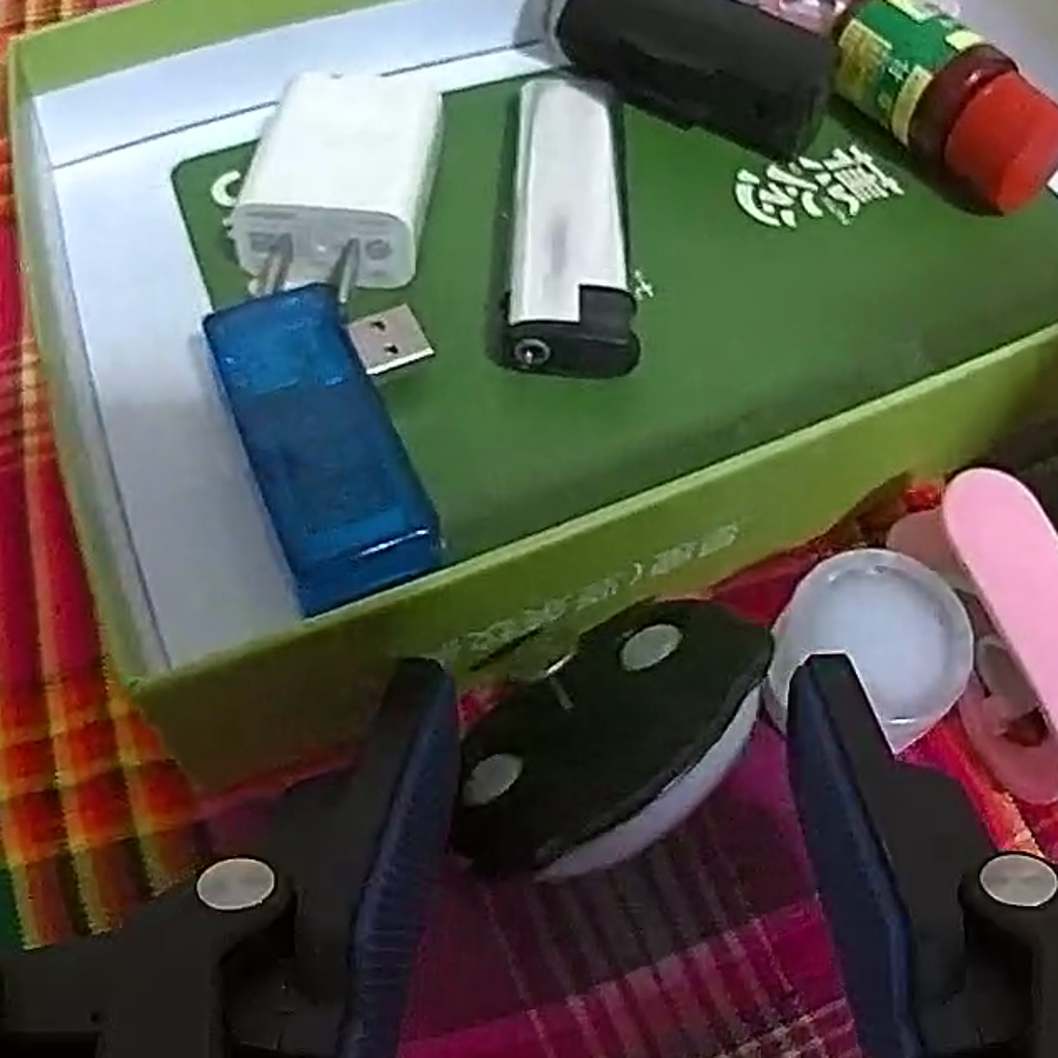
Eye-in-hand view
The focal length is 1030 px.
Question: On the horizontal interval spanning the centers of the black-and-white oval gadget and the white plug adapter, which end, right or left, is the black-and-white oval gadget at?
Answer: Right.

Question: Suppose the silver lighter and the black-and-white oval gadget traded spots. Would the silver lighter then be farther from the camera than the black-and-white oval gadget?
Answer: No.

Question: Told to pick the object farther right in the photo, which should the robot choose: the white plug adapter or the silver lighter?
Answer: The silver lighter.

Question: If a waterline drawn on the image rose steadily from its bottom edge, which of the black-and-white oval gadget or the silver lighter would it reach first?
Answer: The black-and-white oval gadget.

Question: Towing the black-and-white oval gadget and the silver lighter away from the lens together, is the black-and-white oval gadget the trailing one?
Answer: Yes.

